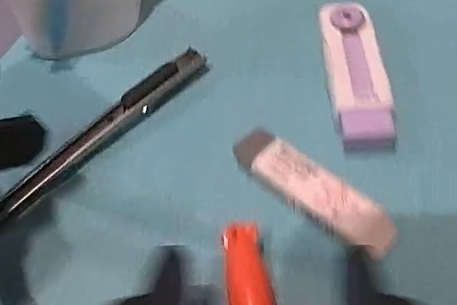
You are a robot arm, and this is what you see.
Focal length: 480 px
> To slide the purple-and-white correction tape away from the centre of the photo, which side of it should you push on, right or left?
left
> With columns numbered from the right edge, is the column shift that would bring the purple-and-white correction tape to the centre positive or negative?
positive
